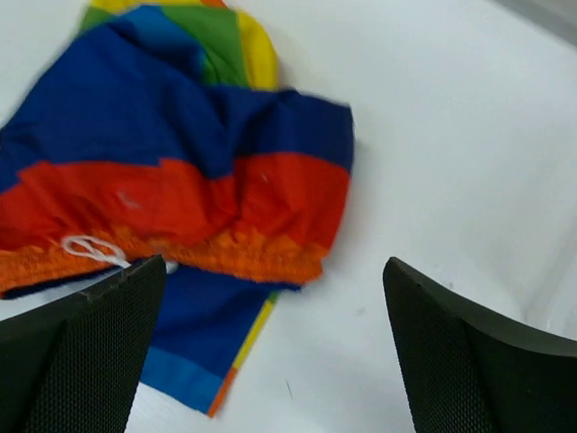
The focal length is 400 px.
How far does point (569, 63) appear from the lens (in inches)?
15.81

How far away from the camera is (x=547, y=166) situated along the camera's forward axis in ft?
1.265

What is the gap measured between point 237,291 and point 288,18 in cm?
29.1

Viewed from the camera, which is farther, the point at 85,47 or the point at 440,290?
the point at 85,47

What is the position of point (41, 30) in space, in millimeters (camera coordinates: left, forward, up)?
(273, 432, 205)

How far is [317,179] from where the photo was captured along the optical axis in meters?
0.306

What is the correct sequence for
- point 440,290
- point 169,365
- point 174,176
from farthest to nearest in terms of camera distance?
point 169,365
point 174,176
point 440,290

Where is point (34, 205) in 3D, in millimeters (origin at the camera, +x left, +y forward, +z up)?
(215, 333, 9)

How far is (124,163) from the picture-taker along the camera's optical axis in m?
0.300

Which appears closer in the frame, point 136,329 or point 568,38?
point 136,329

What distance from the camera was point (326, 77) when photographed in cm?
41.0

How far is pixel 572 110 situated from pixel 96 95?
0.442 meters

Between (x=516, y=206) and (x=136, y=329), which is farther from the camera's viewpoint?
(x=516, y=206)

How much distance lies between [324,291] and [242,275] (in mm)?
97

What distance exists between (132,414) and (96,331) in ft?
1.076

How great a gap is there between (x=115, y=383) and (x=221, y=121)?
239 millimetres

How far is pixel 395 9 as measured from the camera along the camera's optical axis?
0.418 meters

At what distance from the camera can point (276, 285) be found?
35.9 centimetres

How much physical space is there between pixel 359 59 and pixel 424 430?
38.0cm

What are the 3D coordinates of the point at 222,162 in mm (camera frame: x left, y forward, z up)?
(51, 309, 42)

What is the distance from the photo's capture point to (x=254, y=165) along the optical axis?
0.307 m

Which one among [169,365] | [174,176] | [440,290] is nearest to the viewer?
[440,290]

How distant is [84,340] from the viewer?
0.091 m
